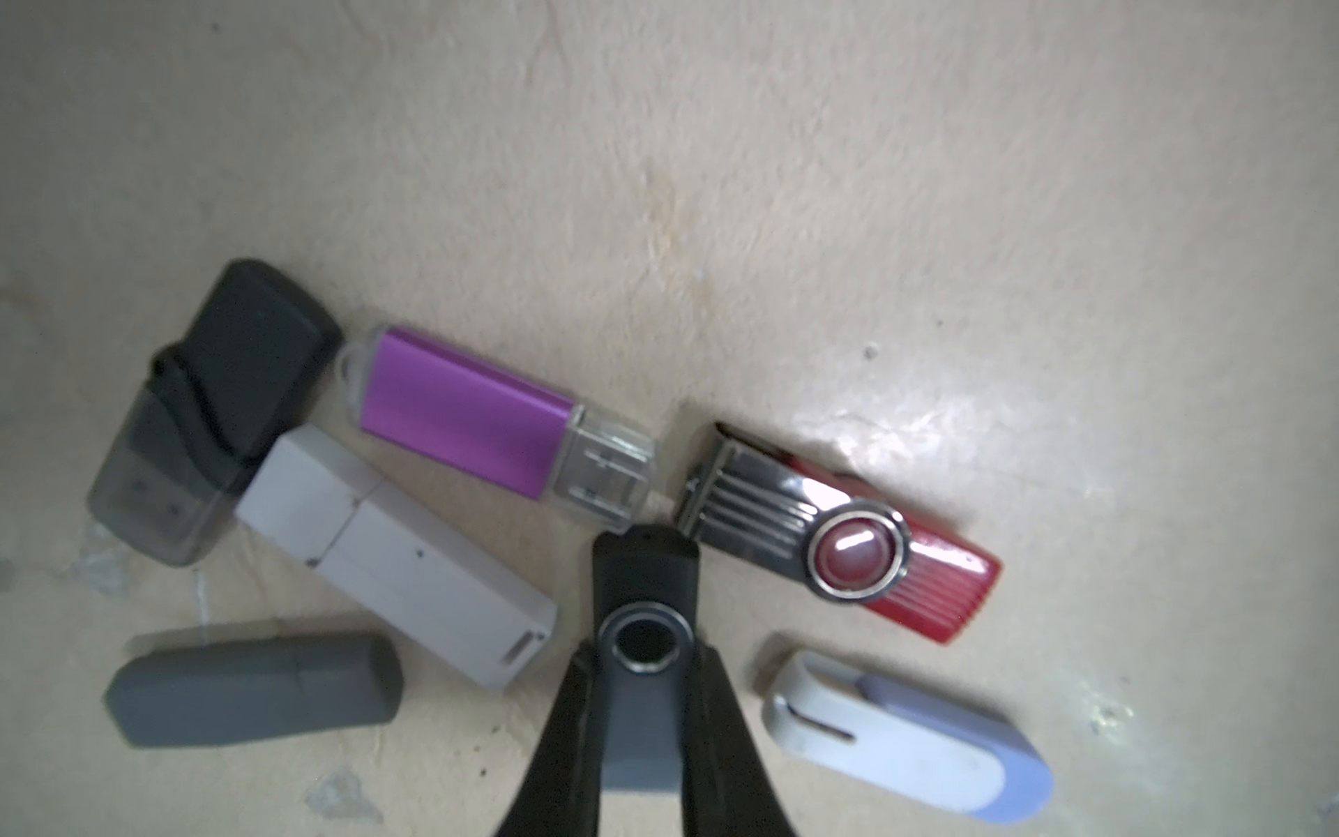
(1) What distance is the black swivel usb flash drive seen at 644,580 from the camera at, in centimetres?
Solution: 7.8 cm
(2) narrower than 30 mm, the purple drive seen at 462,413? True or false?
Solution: true
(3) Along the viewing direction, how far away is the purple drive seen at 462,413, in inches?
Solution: 2.8 in
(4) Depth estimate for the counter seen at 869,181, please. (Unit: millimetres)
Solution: 68 mm
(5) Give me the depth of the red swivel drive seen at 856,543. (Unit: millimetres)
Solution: 75 mm
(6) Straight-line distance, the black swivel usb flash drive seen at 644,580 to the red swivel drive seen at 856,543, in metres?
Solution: 0.034 m
